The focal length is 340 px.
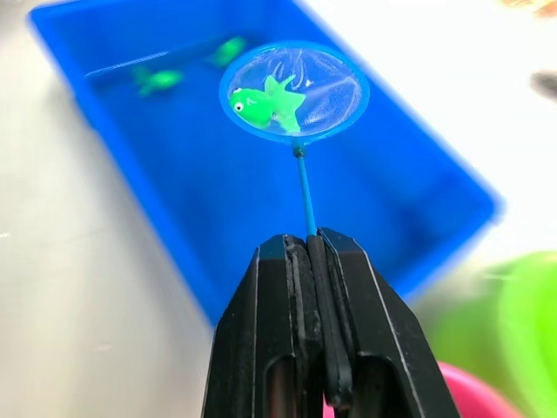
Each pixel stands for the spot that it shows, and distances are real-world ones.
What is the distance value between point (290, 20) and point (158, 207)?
0.215 m

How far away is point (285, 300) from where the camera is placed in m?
0.062

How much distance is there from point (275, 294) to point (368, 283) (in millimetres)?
18

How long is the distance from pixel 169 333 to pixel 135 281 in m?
0.040

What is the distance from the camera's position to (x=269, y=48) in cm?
19.5

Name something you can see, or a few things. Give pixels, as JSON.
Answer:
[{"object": "small round blue-rimmed net", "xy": [294, 91]}]

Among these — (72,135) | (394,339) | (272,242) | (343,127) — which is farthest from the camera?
(72,135)

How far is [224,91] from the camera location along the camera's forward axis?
7.11 inches

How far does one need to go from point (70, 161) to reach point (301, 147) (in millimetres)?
188

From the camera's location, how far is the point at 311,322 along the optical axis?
0.062 meters

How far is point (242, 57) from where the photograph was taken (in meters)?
0.190

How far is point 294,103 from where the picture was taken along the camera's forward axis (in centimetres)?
18.5

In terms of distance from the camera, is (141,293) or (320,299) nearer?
(320,299)

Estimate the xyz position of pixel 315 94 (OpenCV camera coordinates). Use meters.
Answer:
(0.020, -0.061, 0.187)

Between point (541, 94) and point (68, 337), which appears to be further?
point (541, 94)

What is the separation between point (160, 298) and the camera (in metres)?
0.216

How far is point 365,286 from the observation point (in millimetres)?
65

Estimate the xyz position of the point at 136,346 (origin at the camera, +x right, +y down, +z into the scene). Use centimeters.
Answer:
(-8.4, 8.2, 20.1)
